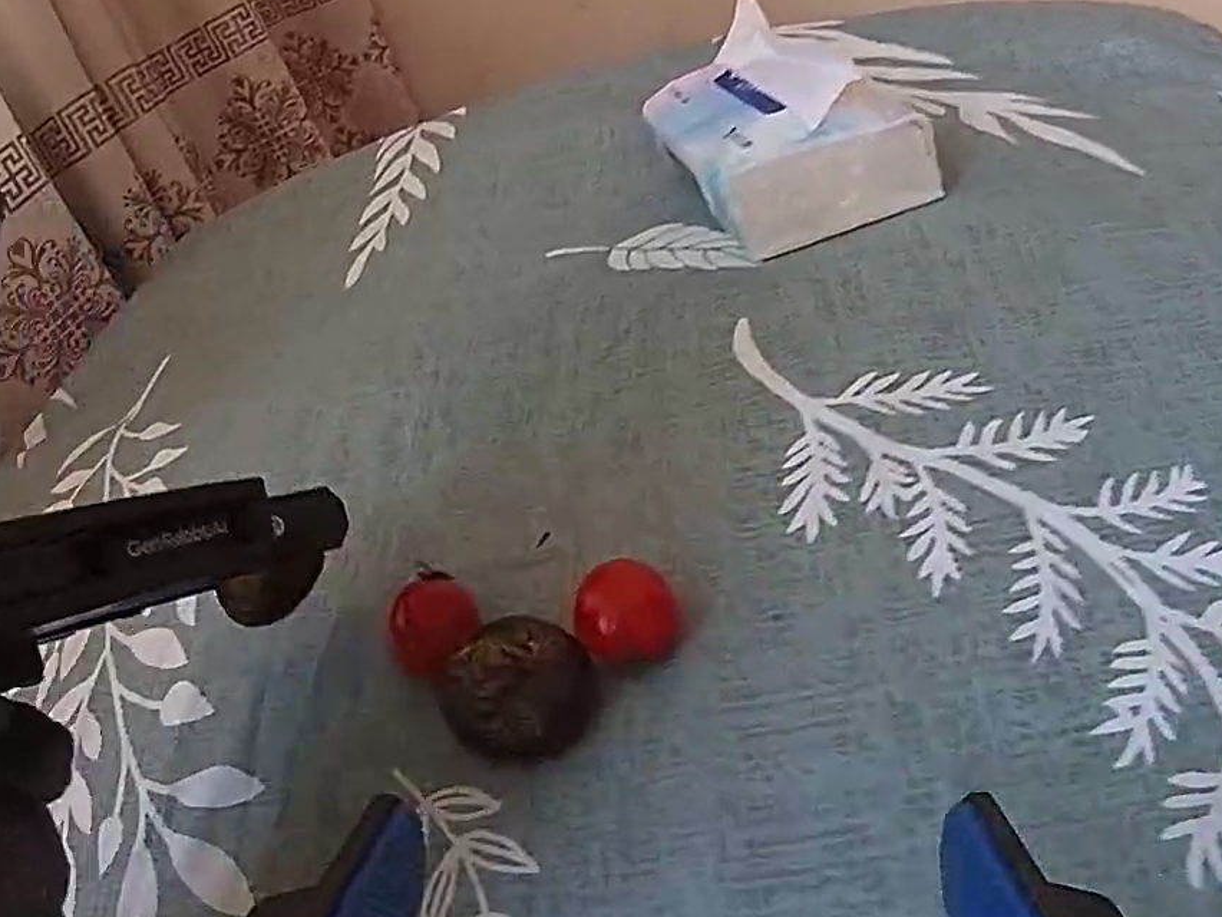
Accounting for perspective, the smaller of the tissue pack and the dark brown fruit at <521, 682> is the dark brown fruit.
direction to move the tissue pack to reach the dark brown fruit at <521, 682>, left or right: left
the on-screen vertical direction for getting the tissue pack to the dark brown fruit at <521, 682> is down
